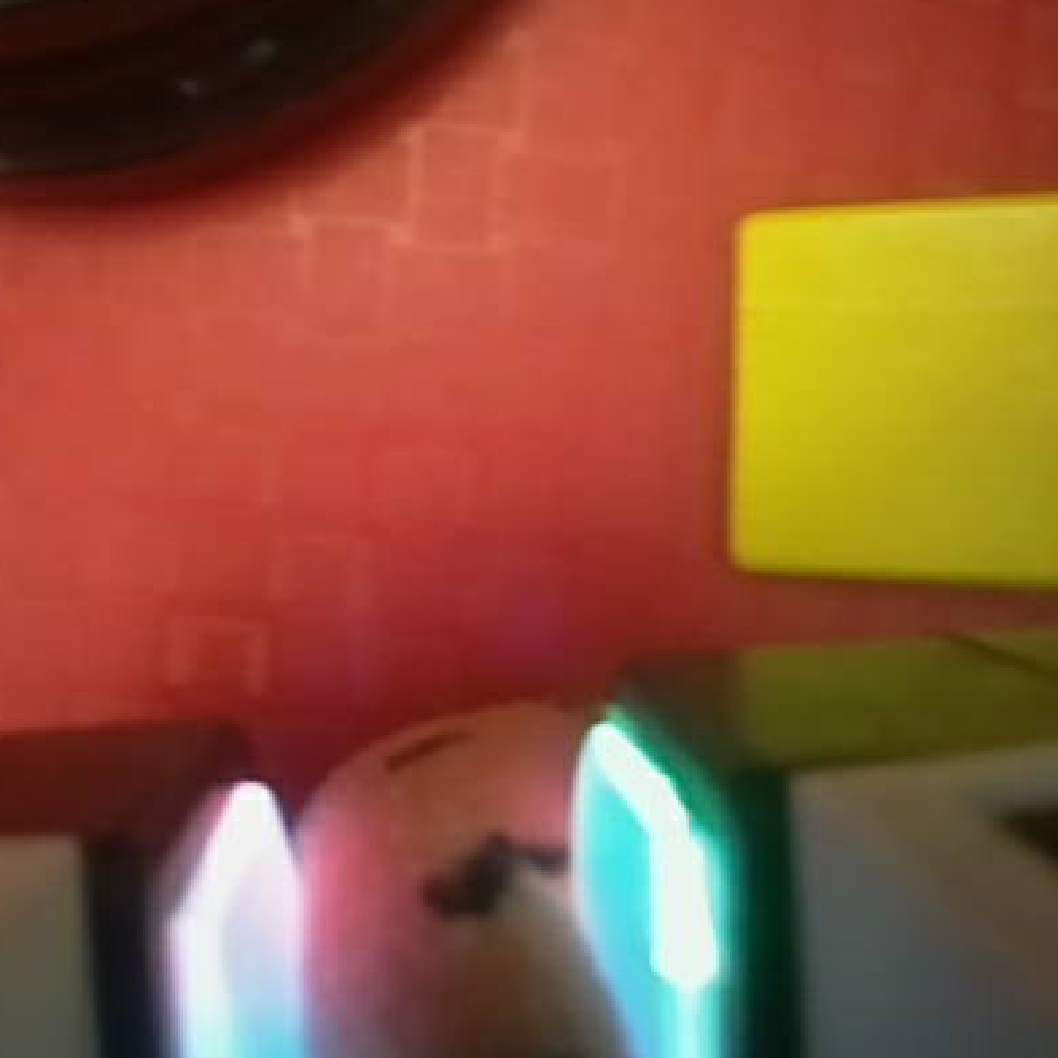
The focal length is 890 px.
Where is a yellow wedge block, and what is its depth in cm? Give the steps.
Location: (1048, 389)
Endpoints: (1032, 197), (1032, 585)
Size in pixels = 585 − 197 = 388 px
Actual size ≈ 2.9 cm
Distance from the camera = focal length × actual size / size in pixels = 890 × 2.9 / 388 = 6.7 cm
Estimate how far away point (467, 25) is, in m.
0.071
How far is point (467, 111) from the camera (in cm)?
7.2
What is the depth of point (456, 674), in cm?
7.5
